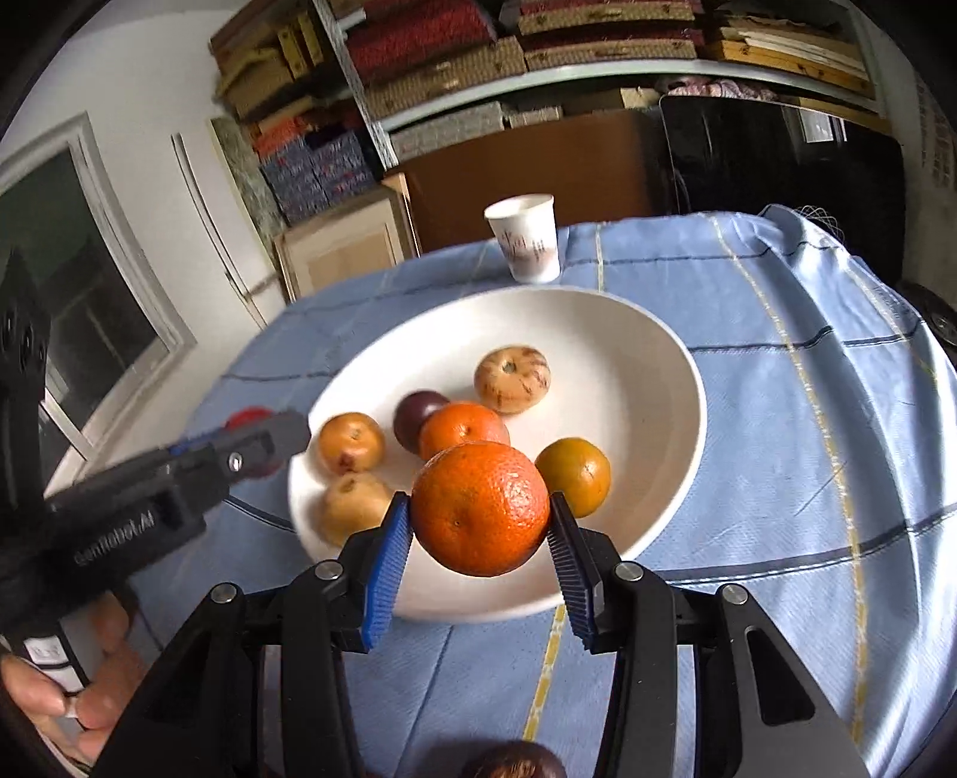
**Scanning the photo from top to bottom, which of the orange at <479, 498> or the paper cup would you reach last?**
the orange

**Moving straight at a fixed speed, which of the paper cup or the orange at <479, 498> would take the camera more seconds to touch?**
the paper cup

**If the lens is focused on the paper cup, should I tell the photographer to turn the focus farther or nearer to sharpen the dark fruit at <417, 406>?**
nearer

